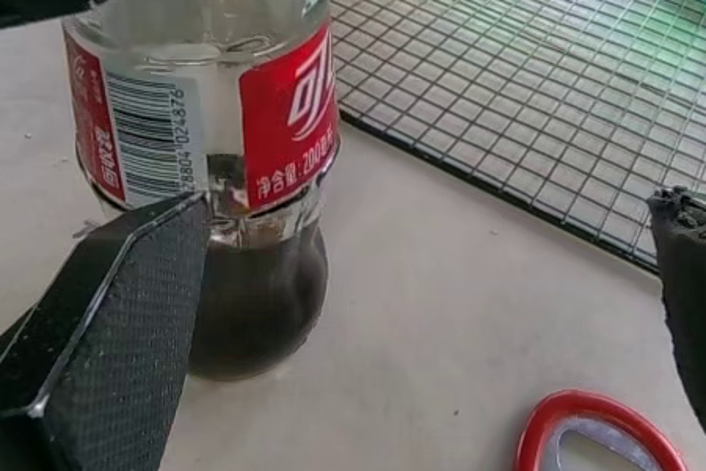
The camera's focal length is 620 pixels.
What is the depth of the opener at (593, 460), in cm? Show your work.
True size ≈ 4.4 cm
Opposite edges: (515, 460), (680, 460)
Apparent size = 680 - 515 = 165 px
Distance = focal length × true size / apparent size = 620 × 4.4 / 165 = 16.5 cm
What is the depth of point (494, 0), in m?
0.328
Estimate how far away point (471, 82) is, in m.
0.276
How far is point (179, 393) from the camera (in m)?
0.084
